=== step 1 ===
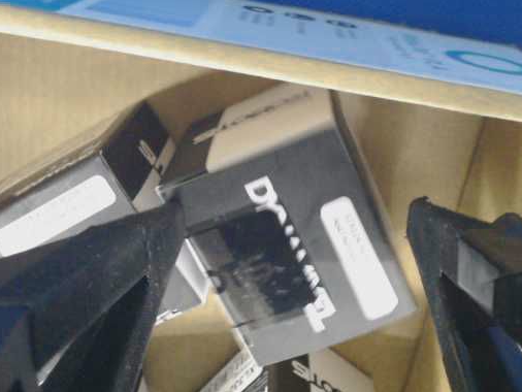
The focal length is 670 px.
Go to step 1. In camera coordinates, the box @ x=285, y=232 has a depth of 16.5 cm.
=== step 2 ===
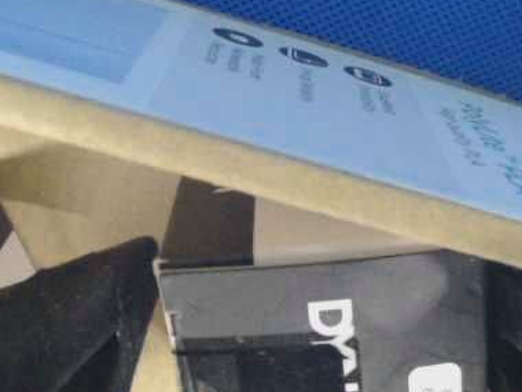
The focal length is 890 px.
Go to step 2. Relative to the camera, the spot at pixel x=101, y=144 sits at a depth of 10.5 cm.
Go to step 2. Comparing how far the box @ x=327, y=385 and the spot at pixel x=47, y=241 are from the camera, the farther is the spot at pixel x=47, y=241.
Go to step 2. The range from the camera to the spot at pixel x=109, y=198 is 18.0 cm.
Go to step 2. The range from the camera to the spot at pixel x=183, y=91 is 11.9 cm.
